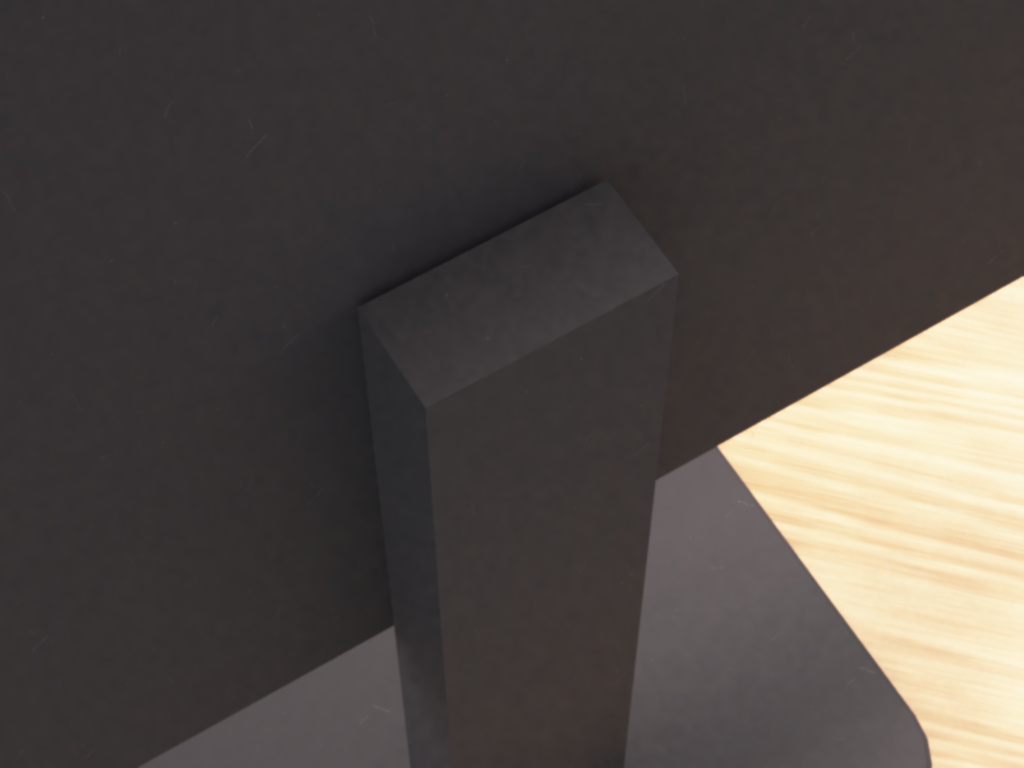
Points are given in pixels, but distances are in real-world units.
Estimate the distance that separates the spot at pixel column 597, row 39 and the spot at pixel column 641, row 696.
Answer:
31.5 centimetres
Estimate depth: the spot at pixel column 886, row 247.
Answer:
55.8 centimetres
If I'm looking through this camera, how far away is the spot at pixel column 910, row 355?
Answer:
75.9 centimetres
